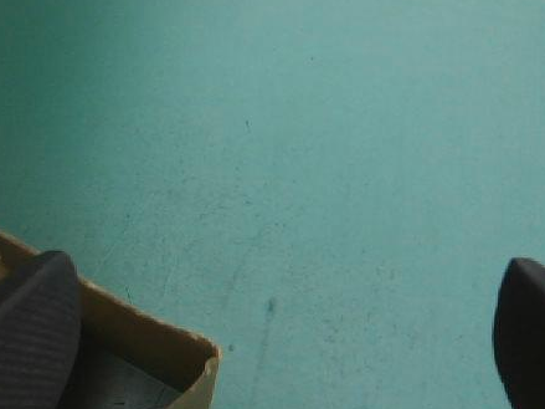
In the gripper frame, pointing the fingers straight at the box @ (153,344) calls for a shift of 7 cm to the left and 15 cm down.
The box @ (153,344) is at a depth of 34 cm.
